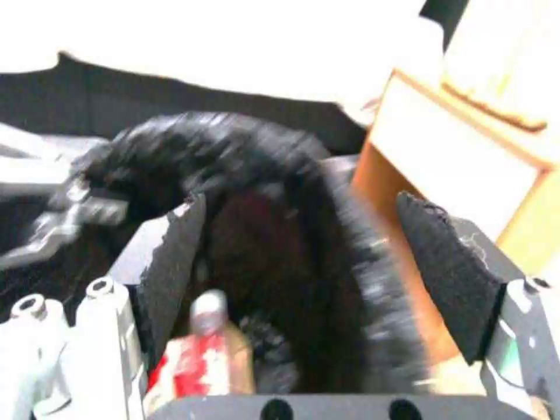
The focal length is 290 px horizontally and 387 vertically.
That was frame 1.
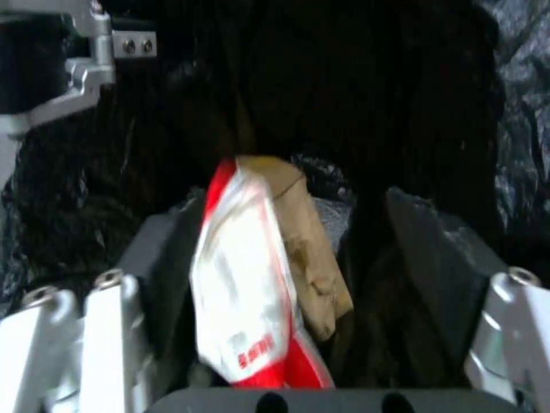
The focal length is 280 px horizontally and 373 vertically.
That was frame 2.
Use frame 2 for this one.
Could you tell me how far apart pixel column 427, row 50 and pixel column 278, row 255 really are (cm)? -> 14.2 centimetres
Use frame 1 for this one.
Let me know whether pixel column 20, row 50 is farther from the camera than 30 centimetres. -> yes
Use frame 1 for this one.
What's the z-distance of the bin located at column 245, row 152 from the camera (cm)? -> 22.2 centimetres
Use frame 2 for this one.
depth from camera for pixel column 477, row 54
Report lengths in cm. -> 15.4 centimetres
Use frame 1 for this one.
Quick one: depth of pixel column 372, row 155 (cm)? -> 82.3 centimetres
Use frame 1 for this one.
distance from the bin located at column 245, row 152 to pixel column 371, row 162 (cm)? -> 68.6 centimetres
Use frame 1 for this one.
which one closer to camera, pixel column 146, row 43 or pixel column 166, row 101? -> pixel column 146, row 43
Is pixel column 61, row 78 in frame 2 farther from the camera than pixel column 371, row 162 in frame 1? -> no
